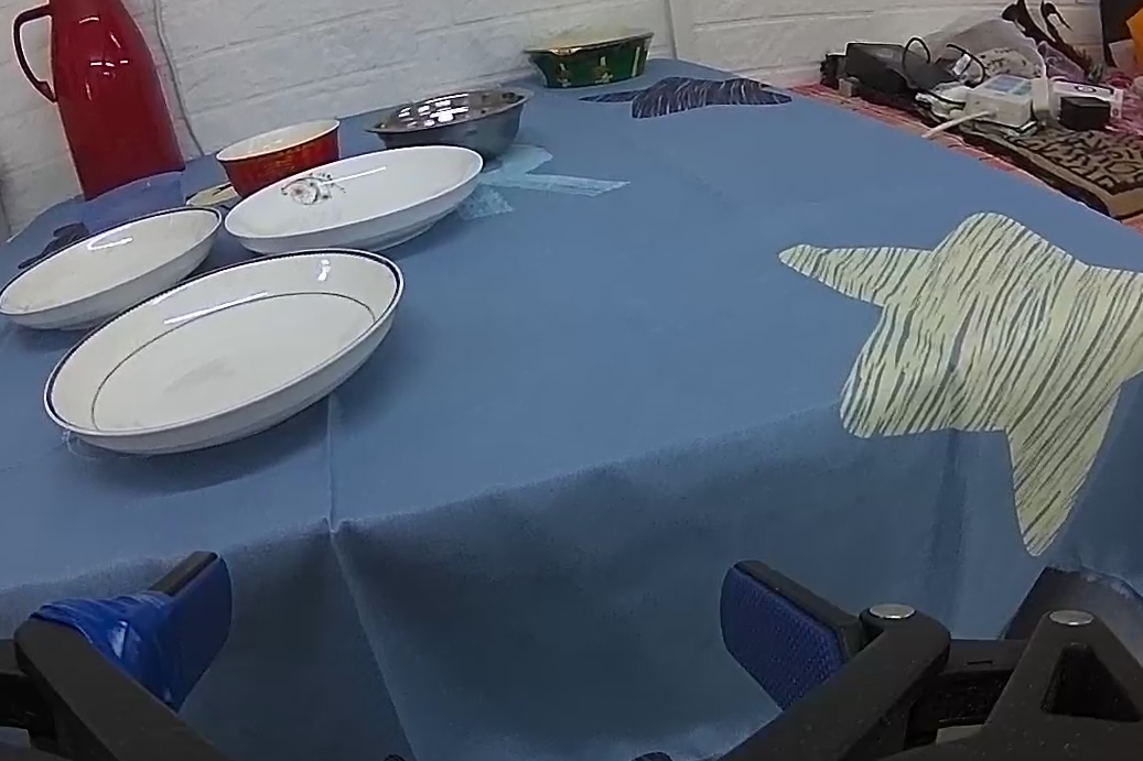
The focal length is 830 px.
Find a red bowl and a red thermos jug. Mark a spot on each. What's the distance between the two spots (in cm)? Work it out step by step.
Red bowl: pixel (249, 164), depth ≈ 62.1 cm
Red thermos jug: pixel (108, 100), depth ≈ 88.4 cm
Gap in the image plane ≈ 31.1 cm
Depth gap = 88.4 - 62.1 = 26.3 cm
Straight-line distance = √(gap in the image plane² + depth gap²) = √(31.1² + 26.3²) = 40.7 cm
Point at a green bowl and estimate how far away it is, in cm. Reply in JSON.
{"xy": [604, 60], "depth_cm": 91.5}
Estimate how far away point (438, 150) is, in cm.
59.7
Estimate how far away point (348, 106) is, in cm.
104.6
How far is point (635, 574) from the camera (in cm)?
28.1
